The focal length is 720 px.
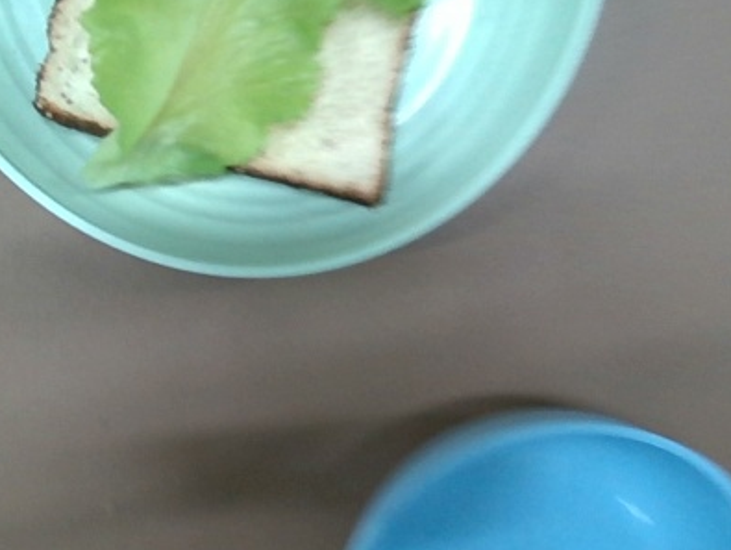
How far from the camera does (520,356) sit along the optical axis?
25.1 cm

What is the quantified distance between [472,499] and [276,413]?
74 millimetres

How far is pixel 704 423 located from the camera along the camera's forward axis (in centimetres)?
25.9

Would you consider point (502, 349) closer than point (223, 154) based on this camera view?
No

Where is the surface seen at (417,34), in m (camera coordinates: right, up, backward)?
(0.016, 0.074, -0.226)

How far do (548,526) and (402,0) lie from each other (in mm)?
179

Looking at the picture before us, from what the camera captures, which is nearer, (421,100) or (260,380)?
(421,100)

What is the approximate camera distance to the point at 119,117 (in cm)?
19.5

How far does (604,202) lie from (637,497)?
3.95 inches

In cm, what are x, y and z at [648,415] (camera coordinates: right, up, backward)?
(10.2, -5.1, -25.8)

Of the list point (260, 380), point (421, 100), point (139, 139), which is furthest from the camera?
point (260, 380)

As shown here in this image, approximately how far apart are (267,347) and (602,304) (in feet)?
0.383

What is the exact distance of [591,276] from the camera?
24.8 centimetres

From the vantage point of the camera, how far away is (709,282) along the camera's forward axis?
0.251 metres

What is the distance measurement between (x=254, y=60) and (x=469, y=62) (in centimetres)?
6.7

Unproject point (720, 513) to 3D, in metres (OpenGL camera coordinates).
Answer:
(0.109, -0.073, -0.217)

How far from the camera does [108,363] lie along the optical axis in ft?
0.804

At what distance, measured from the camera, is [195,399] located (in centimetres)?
24.8

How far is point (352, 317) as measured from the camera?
246mm

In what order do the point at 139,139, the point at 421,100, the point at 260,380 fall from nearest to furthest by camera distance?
the point at 139,139 < the point at 421,100 < the point at 260,380

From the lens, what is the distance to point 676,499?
232 mm

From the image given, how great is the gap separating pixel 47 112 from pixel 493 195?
5.57 inches

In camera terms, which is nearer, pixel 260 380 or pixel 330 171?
pixel 330 171
